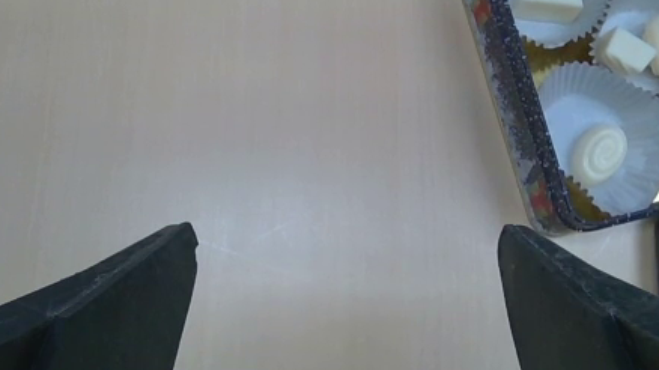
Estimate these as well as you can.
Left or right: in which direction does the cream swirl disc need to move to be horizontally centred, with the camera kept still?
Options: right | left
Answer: left
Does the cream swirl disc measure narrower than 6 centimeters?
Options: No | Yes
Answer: Yes
